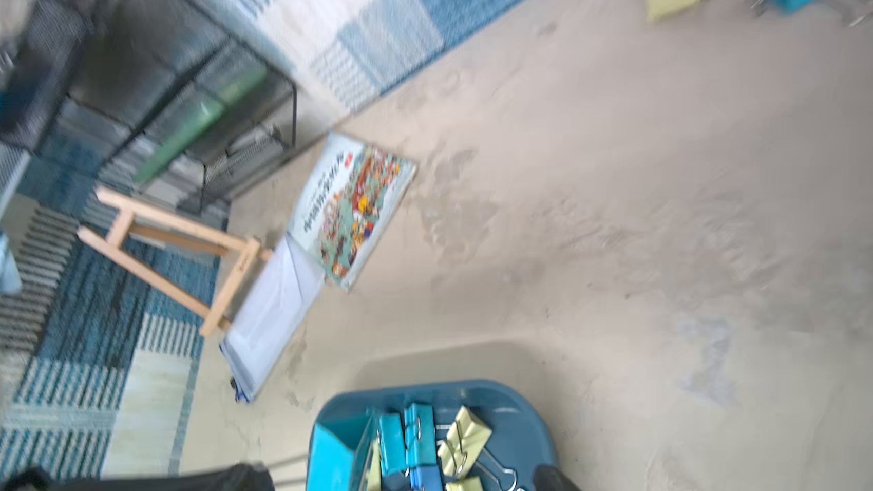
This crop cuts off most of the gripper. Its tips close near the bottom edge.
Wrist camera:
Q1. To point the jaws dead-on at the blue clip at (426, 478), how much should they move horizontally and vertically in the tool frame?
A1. The alignment correction needed for the blue clip at (426, 478) in gripper coordinates is 3.1 centimetres right and 20.8 centimetres down.

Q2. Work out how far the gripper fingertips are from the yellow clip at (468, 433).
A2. About 23.9 centimetres straight-line.

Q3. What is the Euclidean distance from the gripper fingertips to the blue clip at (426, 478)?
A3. Looks like 26.3 centimetres.

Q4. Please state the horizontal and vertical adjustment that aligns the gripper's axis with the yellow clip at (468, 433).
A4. The gripper should go 6.7 centimetres right and 16.0 centimetres down.

